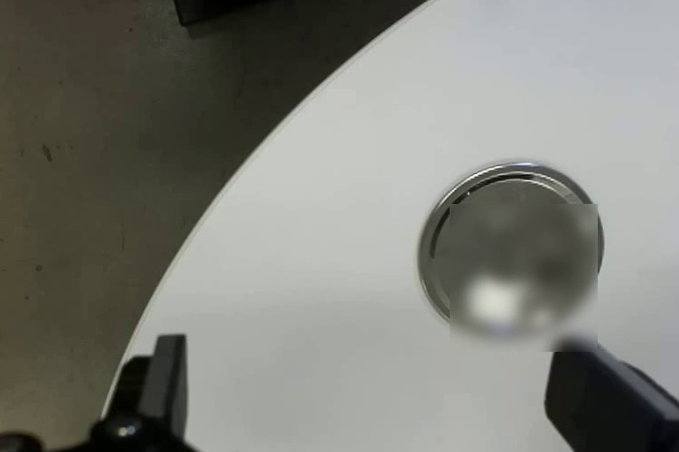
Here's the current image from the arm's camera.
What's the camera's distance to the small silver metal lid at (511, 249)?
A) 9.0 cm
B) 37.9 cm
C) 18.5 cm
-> B
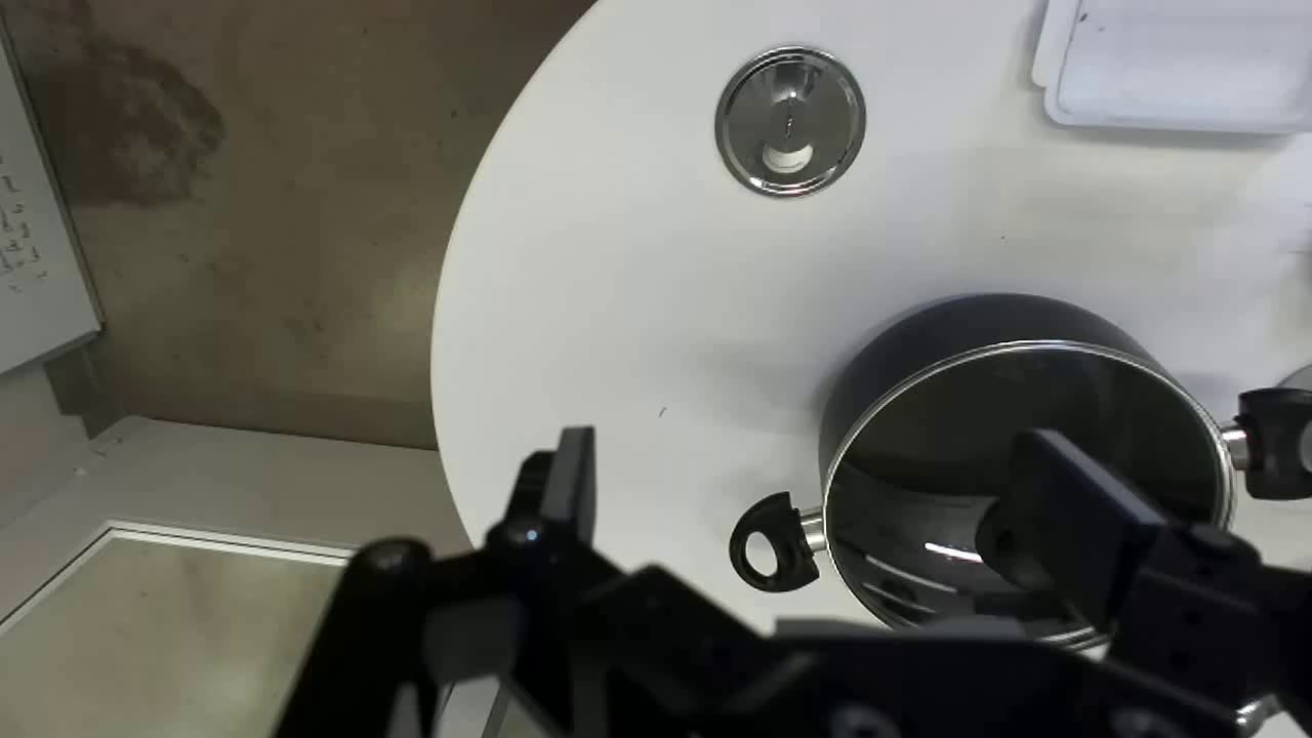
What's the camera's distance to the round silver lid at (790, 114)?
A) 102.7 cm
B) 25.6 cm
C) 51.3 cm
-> C
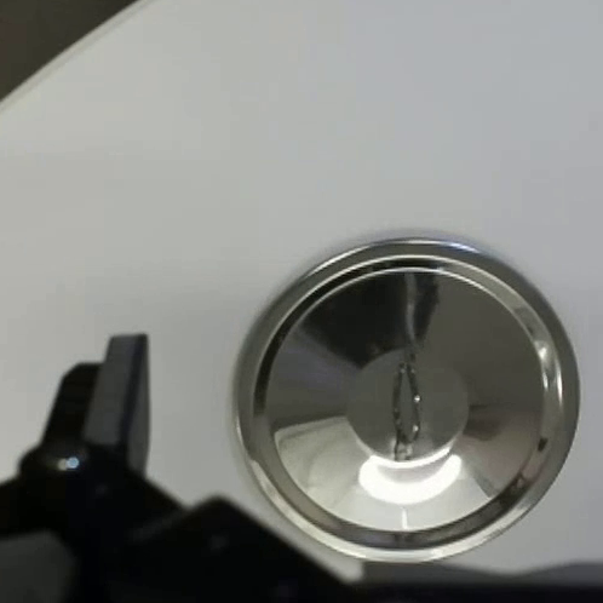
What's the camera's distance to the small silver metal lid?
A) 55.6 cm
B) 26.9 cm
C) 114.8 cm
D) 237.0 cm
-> B
